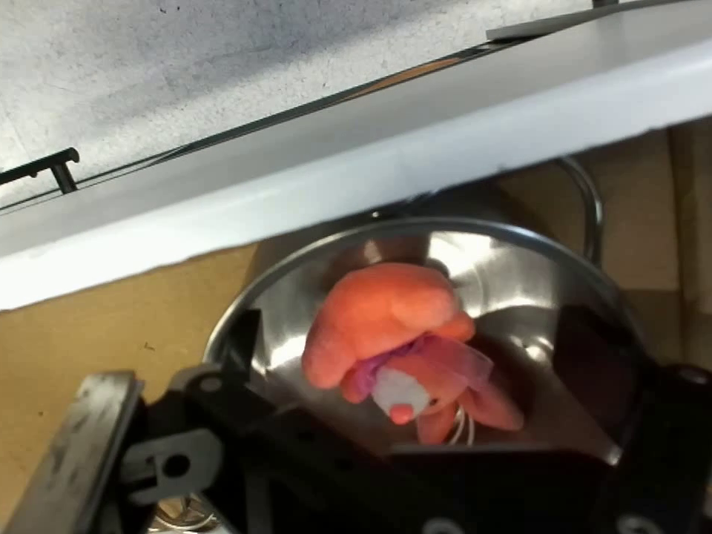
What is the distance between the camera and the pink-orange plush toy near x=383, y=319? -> The estimated depth of the pink-orange plush toy near x=383, y=319 from the camera is 0.166 meters.
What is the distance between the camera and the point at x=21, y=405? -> The estimated depth of the point at x=21, y=405 from the camera is 0.233 meters.
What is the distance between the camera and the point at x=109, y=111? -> The estimated depth of the point at x=109, y=111 from the camera is 0.695 meters.
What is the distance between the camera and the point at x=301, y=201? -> The estimated depth of the point at x=301, y=201 from the camera is 0.115 meters.
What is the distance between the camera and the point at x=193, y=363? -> The estimated depth of the point at x=193, y=363 from the camera is 0.220 meters.
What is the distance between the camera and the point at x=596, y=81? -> The estimated depth of the point at x=596, y=81 from the camera is 0.106 meters.
